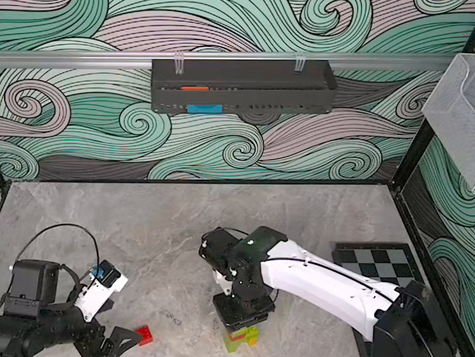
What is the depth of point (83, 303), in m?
0.670
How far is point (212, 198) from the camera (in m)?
1.201
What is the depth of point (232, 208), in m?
1.182
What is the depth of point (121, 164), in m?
1.224
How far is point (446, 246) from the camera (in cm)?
106.6
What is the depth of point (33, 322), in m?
0.552
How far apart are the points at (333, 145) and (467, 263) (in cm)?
44.0
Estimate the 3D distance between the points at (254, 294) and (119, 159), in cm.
67.4
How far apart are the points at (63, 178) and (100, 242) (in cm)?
28.9
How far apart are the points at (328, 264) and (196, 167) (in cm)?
71.6
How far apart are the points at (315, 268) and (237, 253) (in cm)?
12.0
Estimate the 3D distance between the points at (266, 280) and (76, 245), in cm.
62.1
